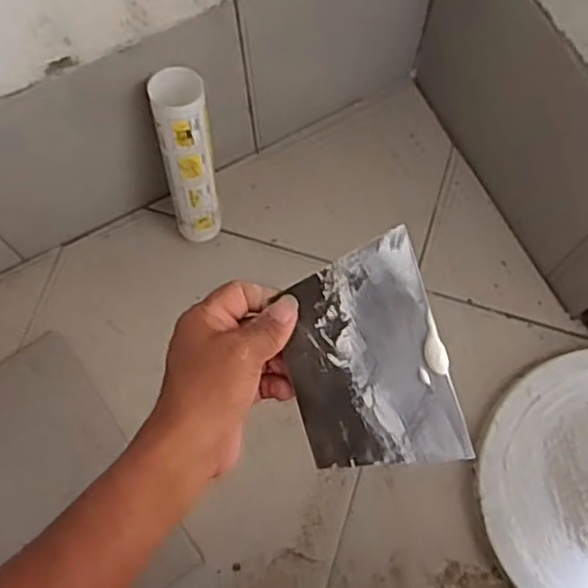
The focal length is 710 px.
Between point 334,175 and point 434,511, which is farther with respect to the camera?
point 334,175

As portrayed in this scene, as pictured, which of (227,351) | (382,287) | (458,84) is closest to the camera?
(227,351)

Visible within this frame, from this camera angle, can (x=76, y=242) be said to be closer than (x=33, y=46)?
No

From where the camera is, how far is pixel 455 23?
767mm

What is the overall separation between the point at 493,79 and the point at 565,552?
0.509 m

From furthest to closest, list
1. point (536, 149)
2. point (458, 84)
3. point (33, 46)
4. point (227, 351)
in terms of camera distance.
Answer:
point (458, 84) > point (536, 149) > point (33, 46) > point (227, 351)

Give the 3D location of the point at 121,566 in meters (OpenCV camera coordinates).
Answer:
(-0.093, 0.147, 0.381)

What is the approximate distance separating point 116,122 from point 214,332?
0.362 metres

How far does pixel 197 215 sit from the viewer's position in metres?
0.788

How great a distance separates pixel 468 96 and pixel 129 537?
63.8 cm

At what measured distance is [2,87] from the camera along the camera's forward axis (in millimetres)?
581

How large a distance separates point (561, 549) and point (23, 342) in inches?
25.34

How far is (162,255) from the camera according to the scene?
85.0 centimetres

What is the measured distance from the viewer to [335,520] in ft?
2.511

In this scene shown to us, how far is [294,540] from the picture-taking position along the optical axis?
76.1 cm

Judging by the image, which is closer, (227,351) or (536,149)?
(227,351)

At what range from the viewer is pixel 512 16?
2.185ft

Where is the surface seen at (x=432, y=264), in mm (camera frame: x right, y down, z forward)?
(168, -36, 859)

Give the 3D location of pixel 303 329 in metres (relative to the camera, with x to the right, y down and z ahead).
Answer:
(0.006, 0.023, 0.462)

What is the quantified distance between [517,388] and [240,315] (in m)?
0.442

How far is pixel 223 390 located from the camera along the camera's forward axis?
1.331 feet

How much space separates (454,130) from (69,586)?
27.70 inches

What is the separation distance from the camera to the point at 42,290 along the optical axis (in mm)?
850
